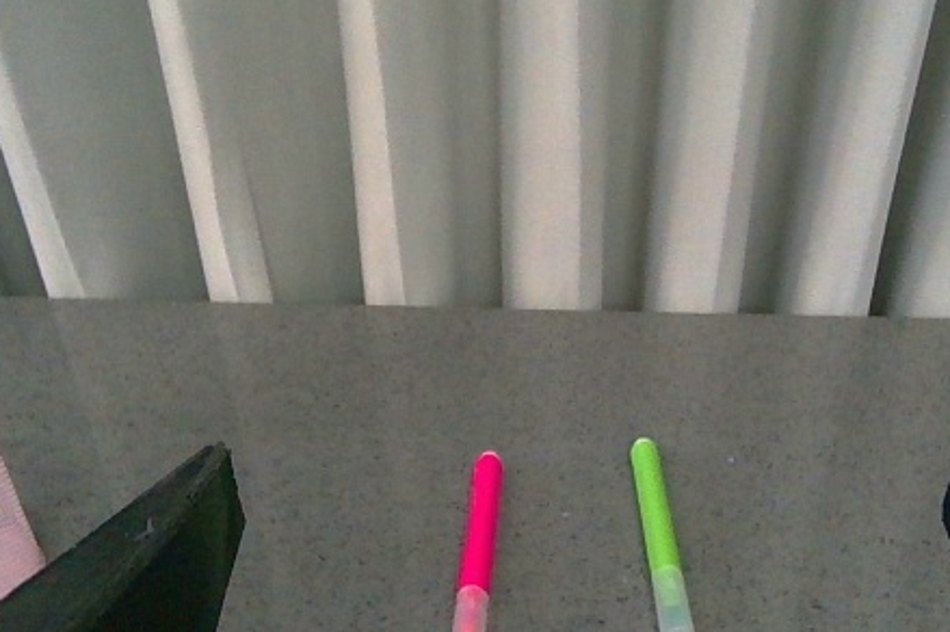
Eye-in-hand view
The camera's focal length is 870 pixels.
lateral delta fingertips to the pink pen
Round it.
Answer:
2 cm left, more or less.
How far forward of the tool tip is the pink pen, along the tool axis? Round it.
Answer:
Looks like 27 cm.
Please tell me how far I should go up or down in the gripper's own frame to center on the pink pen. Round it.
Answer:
Around 26 cm down, I think.
